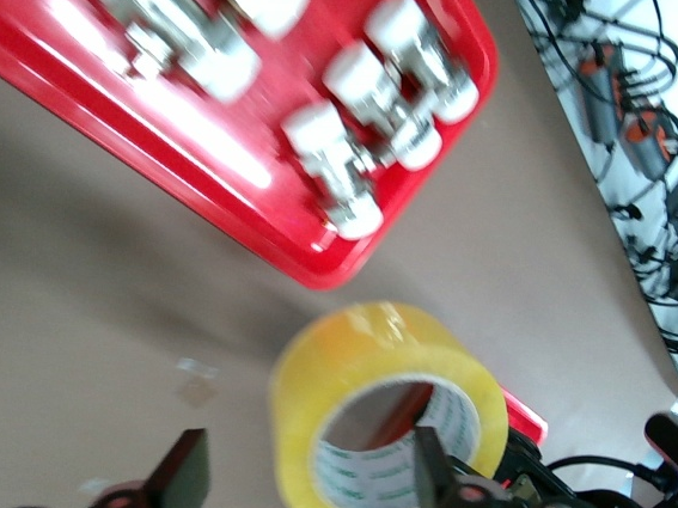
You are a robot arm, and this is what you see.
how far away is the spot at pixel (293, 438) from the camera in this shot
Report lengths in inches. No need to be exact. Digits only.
10
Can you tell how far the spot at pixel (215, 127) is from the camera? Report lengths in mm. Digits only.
340
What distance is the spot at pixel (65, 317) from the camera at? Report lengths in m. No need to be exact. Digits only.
0.33
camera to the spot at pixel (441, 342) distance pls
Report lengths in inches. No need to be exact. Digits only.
11
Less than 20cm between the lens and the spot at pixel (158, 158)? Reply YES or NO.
NO
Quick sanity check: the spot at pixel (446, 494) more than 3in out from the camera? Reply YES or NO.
YES
